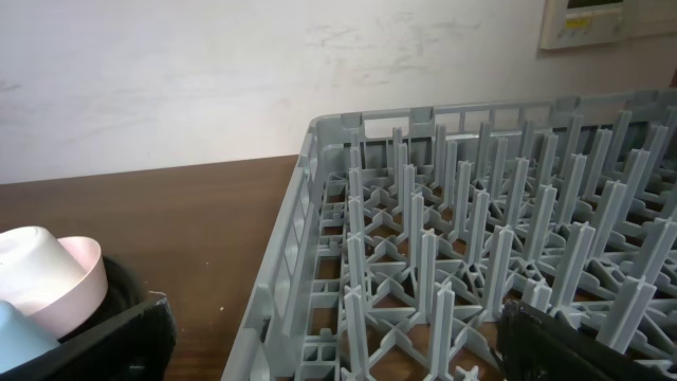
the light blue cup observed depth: 23.1 cm
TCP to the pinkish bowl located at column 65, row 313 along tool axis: 14.6 cm
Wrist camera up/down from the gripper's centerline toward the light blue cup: down
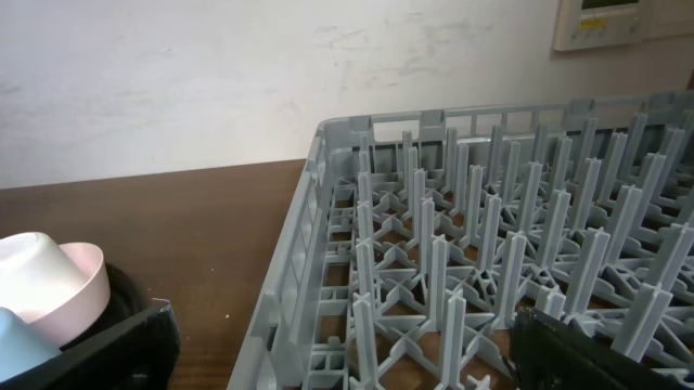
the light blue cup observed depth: 23.1 cm
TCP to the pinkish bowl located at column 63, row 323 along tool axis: 14.4 cm
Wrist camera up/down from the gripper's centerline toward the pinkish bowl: down
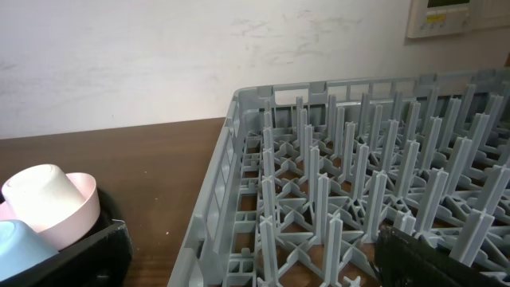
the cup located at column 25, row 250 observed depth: 23.7 cm
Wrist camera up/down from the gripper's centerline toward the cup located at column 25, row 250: down
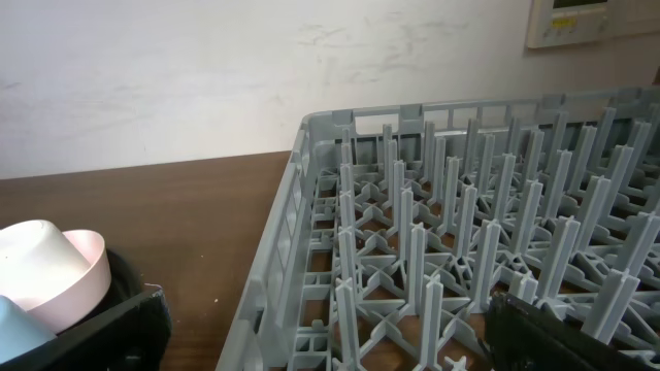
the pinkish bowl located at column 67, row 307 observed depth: 29.4 cm
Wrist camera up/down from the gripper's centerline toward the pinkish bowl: down
